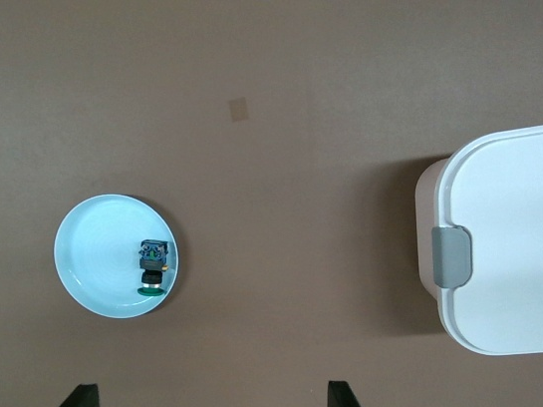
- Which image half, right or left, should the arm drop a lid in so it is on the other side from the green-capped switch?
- Right.
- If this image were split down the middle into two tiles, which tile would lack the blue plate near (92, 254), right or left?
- Right.
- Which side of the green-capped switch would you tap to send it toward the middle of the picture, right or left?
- Left.
